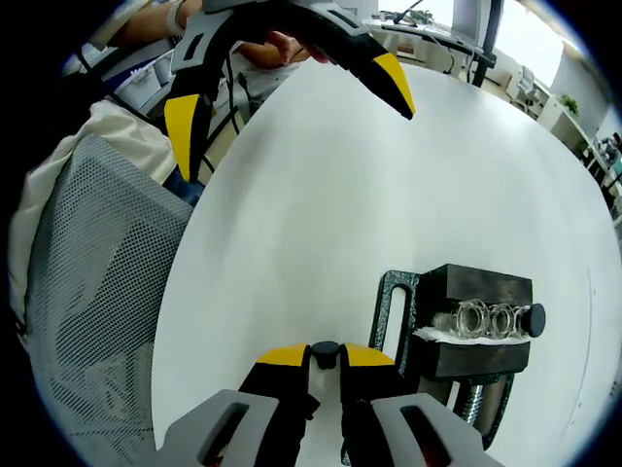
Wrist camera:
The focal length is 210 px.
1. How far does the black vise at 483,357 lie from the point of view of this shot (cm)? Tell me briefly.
From the lens, the black vise at 483,357 is about 7.4 cm away.
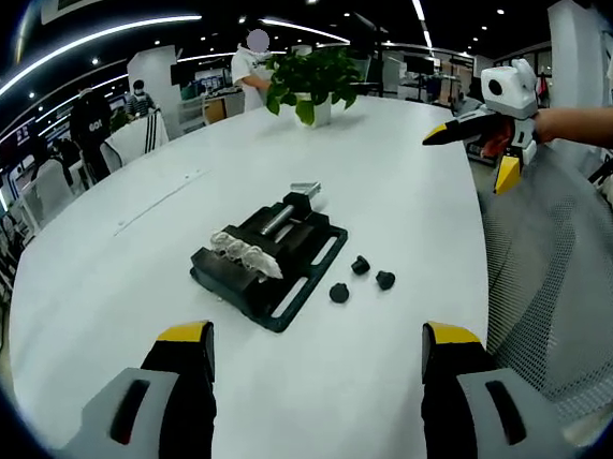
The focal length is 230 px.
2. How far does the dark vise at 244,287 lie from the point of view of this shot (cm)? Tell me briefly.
From the lens, the dark vise at 244,287 is about 17.2 cm away.
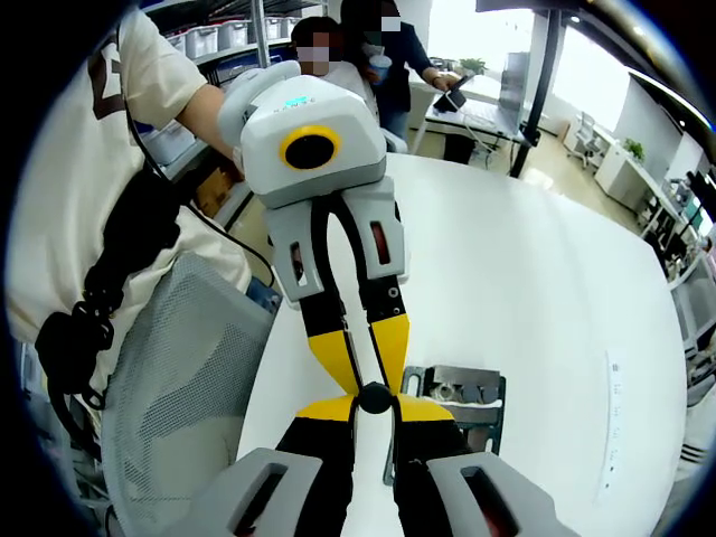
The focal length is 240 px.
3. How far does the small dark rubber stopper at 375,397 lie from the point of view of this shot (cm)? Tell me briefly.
From the lens, the small dark rubber stopper at 375,397 is about 11.7 cm away.
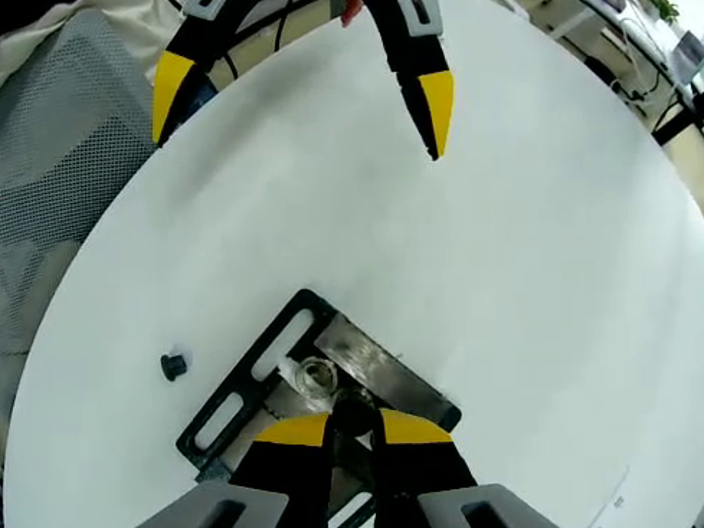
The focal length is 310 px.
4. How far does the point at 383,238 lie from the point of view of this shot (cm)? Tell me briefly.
From the lens, the point at 383,238 is about 20.7 cm away.
